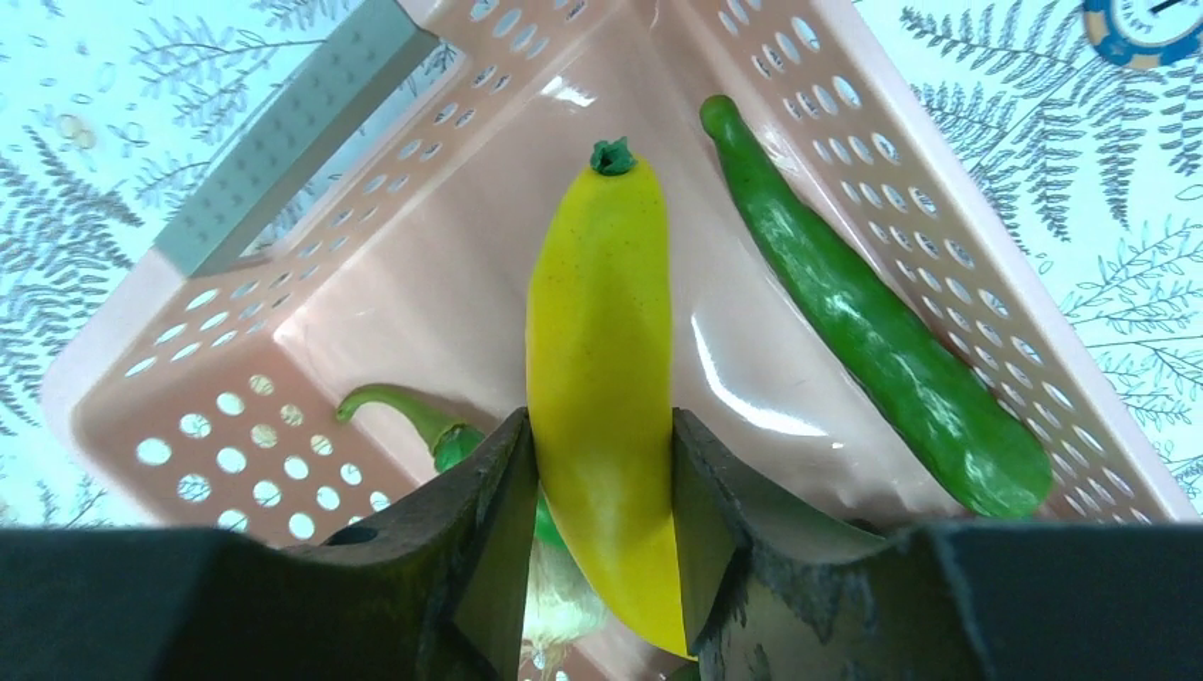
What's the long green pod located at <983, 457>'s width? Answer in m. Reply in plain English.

The long green pod located at <983, 457>: about 0.026 m.

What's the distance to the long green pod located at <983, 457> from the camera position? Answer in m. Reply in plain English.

0.186 m, roughly.

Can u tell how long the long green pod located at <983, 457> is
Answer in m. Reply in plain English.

I'd put the long green pod located at <983, 457> at 0.146 m.

